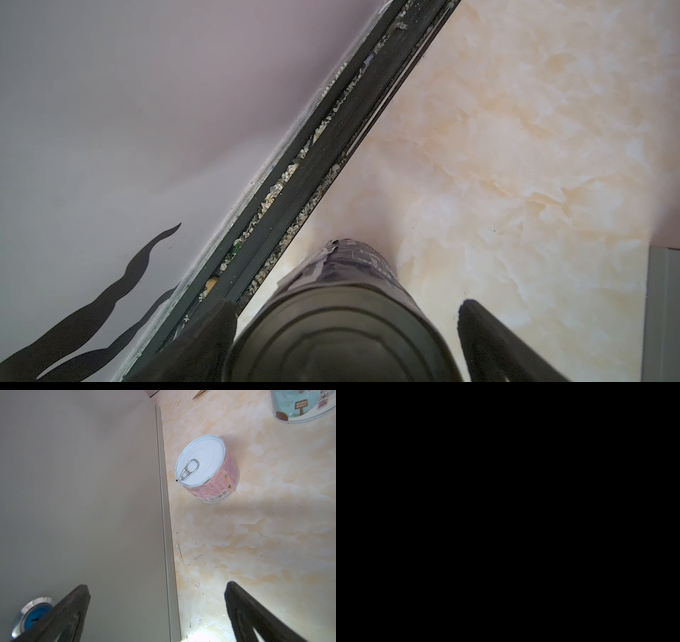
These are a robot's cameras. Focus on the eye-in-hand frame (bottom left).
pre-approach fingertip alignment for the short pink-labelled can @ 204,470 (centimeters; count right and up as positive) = (+6.6, +4.7)
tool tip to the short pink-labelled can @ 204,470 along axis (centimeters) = 12.4
